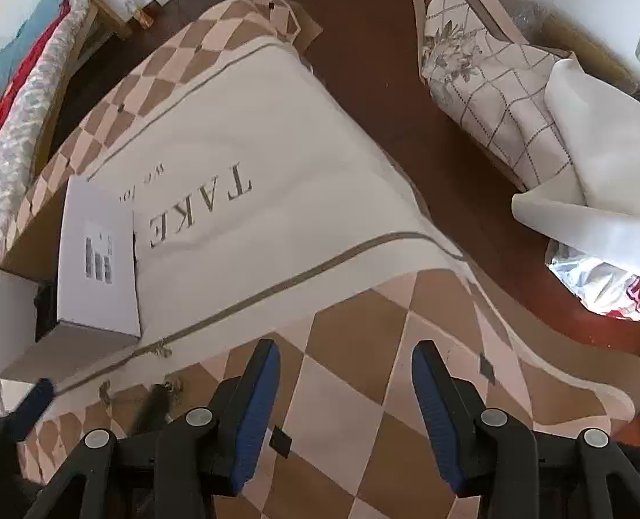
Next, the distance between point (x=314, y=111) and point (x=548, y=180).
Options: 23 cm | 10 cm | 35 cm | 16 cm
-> 35 cm
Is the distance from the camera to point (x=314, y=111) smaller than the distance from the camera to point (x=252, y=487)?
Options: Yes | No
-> No
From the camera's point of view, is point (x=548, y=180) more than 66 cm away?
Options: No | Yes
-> No
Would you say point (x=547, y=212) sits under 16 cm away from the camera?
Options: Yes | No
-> No
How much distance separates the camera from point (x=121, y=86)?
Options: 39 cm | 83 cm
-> 39 cm
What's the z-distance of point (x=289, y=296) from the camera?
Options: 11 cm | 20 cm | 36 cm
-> 20 cm
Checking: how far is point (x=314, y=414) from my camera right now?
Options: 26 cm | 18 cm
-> 18 cm
